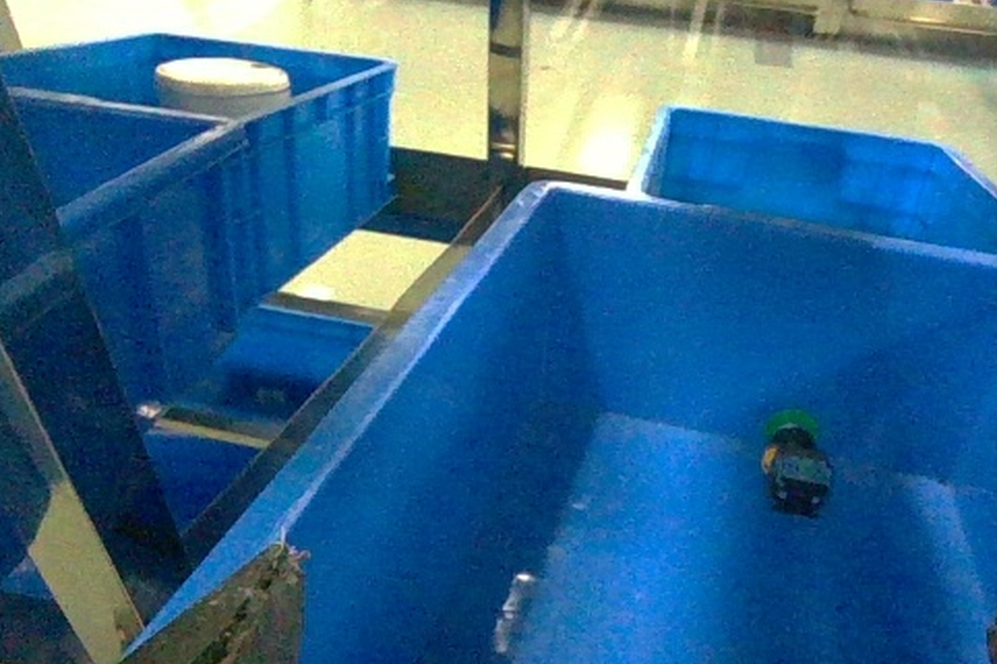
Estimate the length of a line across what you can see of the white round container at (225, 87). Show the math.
True size: about 13.9 cm
Edges: (158, 87), (288, 87)
Apparent size = 288 - 158 = 130 px
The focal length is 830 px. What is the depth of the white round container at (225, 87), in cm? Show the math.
Distance = focal length * true size / apparent size = 830 * 13.9 / 130 = 88.7 cm
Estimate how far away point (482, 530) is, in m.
0.515
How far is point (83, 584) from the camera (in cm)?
33.8
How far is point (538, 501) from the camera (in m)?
0.545
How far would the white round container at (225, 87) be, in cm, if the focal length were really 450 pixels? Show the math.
Distance = focal length * true size / apparent size = 450 * 13.9 / 130 = 48.1 cm
